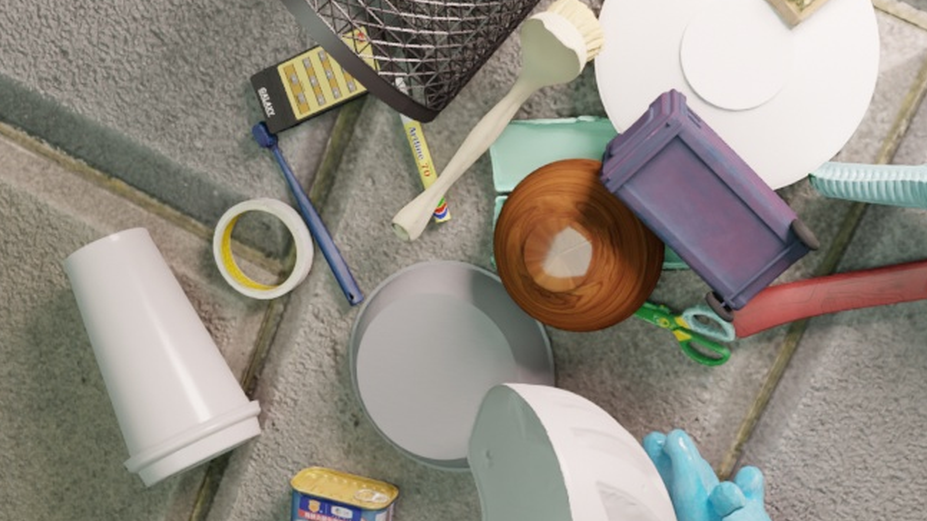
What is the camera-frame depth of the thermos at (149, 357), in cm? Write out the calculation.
Edges: (105, 237), (203, 463)
Actual size across the view ≈ 23.1 cm
Size in the image = √((203 − 105)² + (463 − 237)²) = 246 px
Focal length ≈ 1310 px
Distance from the camera = focal length × actual size ÷ size in the image = 1310 × 23.1 ÷ 246 = 123.0 cm
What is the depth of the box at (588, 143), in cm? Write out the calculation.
Edges: (495, 201), (687, 267)
Actual size across the view ≈ 17.3 cm
Size in the image = √((687 − 495)² + (267 − 201)²) = 203 px
Distance from the camera = focal length × actual size ÷ size in the image = 1310 × 17.3 ÷ 203 = 111.6 cm
